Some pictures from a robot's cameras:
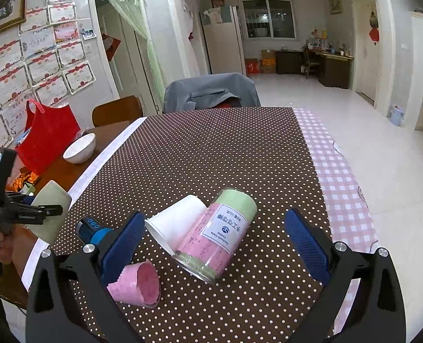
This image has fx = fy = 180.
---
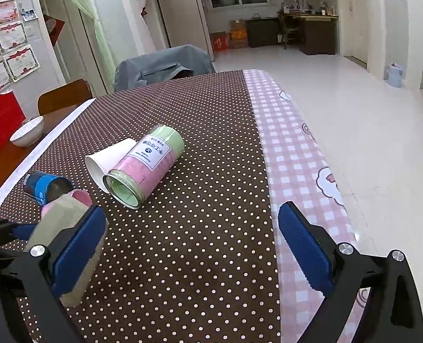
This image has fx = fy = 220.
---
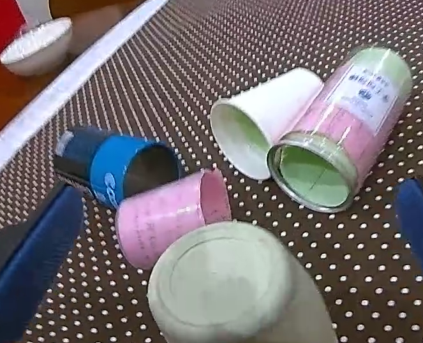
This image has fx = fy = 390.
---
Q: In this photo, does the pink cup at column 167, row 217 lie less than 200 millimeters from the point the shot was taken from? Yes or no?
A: no
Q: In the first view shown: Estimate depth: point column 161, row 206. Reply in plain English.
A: Roughly 335 millimeters from the viewpoint.
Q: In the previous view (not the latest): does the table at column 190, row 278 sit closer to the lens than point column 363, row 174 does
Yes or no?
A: yes
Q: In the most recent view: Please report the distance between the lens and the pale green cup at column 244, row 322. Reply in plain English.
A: I'd estimate 133 millimeters.
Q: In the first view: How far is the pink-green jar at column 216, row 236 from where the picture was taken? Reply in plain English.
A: Around 203 millimeters.
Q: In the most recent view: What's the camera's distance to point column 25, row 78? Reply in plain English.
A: Estimated at 699 millimeters.
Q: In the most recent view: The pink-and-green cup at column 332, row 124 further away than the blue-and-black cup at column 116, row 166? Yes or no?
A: no
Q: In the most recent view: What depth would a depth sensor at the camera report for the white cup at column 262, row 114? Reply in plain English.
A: Roughly 284 millimeters.
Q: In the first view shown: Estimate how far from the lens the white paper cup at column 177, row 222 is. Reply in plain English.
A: 236 millimeters from the camera.
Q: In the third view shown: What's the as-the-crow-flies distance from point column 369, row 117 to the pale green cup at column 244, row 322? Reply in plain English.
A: I get 176 millimeters.
